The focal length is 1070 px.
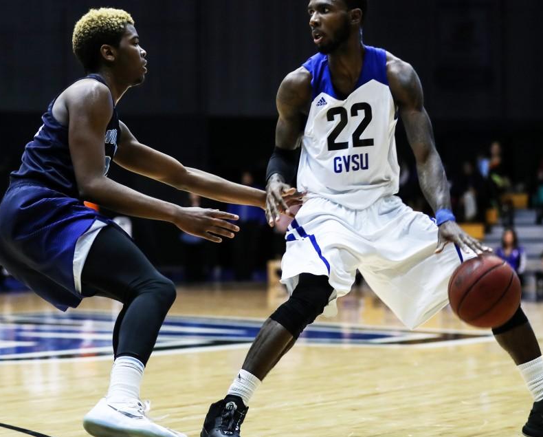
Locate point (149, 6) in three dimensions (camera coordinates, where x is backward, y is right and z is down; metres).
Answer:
(-20.00, -2.27, -3.93)

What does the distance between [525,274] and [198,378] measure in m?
10.9

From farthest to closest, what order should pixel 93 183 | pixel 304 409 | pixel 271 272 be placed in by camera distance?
1. pixel 271 272
2. pixel 304 409
3. pixel 93 183

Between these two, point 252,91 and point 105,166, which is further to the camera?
point 252,91

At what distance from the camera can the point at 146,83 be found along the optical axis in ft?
65.4

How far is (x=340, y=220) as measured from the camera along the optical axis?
465 centimetres

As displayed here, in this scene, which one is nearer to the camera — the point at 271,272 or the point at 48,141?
the point at 48,141

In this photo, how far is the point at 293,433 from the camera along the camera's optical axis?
15.6 feet

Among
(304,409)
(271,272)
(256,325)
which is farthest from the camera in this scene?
(271,272)

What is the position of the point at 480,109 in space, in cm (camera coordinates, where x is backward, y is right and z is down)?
(-2165, 422, -220)

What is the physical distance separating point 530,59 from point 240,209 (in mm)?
6711

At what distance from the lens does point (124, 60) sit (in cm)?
441

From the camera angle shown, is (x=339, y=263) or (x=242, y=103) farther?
(x=242, y=103)

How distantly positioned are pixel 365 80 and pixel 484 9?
17.5 metres

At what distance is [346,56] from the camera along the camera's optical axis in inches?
188

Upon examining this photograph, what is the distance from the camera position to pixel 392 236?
4623 mm

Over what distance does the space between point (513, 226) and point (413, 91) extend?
46.9ft

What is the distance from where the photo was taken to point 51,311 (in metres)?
12.9

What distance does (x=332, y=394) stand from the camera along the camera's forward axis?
5.97 m

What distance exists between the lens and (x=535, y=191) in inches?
772

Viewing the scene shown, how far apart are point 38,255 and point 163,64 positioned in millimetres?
16085

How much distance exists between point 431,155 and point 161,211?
49.8 inches

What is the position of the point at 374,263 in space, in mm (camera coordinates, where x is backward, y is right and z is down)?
(-4633, 447, 193)
